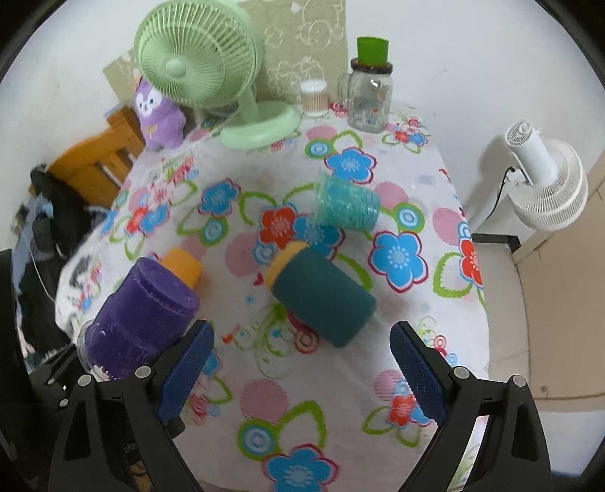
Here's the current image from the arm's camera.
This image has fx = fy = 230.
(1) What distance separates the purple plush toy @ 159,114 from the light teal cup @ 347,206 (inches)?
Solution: Estimated: 18.6 inches.
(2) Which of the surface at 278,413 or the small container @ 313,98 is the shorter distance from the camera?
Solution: The surface at 278,413 is closer.
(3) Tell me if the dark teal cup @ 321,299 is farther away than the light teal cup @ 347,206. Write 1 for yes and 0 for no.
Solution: 0
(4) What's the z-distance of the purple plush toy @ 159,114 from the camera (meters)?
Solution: About 0.375 meters from the camera.
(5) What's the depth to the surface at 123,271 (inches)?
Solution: Maybe 12.9 inches.
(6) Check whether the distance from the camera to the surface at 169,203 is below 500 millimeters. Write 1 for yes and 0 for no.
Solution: 1
